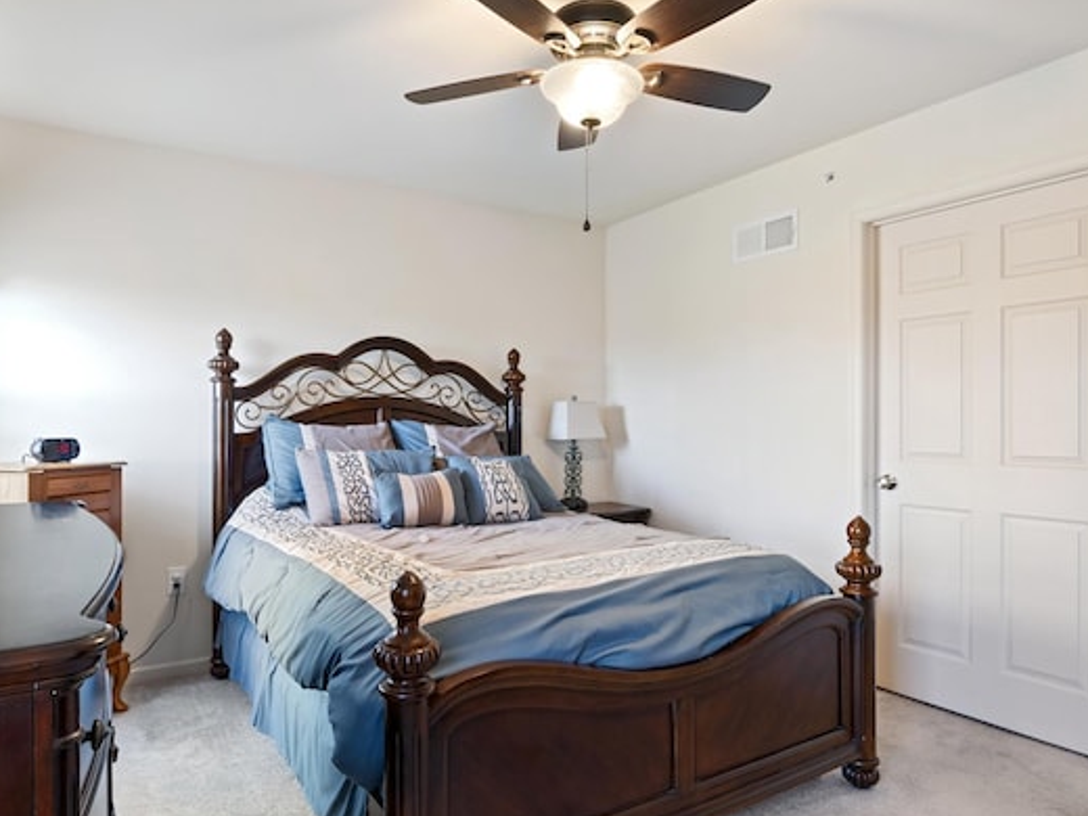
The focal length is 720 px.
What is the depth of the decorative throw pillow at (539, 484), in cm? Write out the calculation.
Opposite edges: (518, 456), (555, 513)
True size ≈ 33.5 cm
Apparent size = sqrt((555 - 518)^2 + (513 - 456)^2) = 68 px
Depth = focal length * true size / apparent size = 720 * 33.5 / 68 = 354.7 cm
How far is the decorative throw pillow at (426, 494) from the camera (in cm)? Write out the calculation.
Opposite edges: (375, 502), (465, 496)
True size ≈ 38.0 cm
Apparent size = sqrt((465 - 375)^2 + (502 - 496)^2) = 90 px
Depth = focal length * true size / apparent size = 720 * 38.0 / 90 = 304.0 cm
